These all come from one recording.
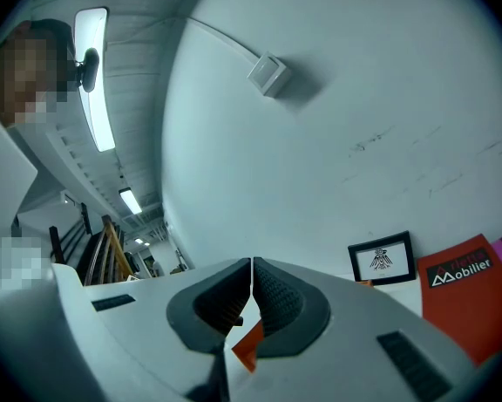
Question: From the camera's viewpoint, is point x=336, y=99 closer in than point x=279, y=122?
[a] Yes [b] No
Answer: a

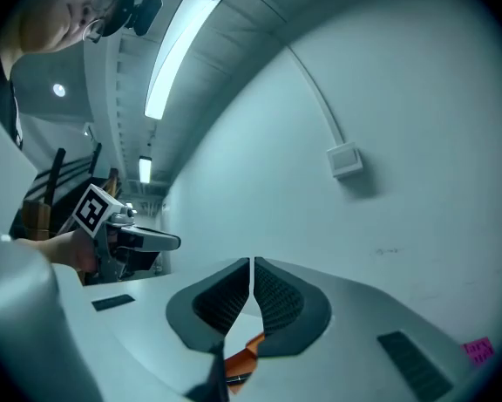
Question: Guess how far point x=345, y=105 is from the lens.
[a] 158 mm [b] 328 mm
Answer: b

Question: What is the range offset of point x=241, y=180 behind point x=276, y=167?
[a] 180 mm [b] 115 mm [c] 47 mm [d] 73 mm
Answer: a

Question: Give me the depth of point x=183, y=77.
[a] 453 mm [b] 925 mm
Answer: b

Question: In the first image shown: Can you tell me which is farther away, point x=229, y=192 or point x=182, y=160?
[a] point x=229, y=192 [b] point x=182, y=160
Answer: b

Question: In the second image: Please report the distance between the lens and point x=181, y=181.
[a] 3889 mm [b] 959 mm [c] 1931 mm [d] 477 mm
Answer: c

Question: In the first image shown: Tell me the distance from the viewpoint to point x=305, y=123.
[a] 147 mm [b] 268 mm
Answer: b

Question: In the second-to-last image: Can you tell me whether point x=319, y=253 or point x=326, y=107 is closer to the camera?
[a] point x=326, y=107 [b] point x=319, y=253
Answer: a

